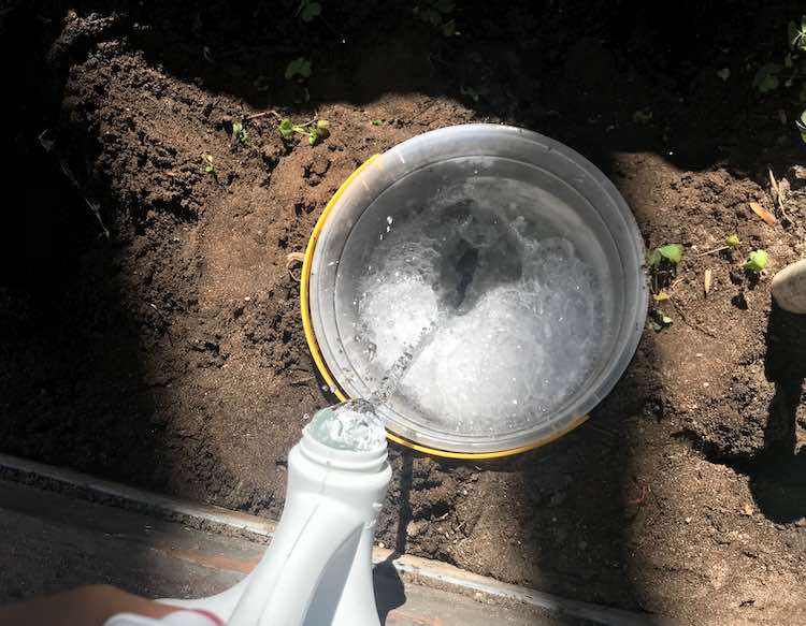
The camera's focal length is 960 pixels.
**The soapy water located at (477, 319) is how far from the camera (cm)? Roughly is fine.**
Somewhere near 83 centimetres.

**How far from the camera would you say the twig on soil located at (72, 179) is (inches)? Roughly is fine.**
Around 33 inches.

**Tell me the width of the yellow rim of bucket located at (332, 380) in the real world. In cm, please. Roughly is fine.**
22 centimetres wide.

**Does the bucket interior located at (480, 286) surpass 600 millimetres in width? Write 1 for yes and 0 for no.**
0

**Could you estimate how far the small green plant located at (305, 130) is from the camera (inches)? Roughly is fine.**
32 inches.

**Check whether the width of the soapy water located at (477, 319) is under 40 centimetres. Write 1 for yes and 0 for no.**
1

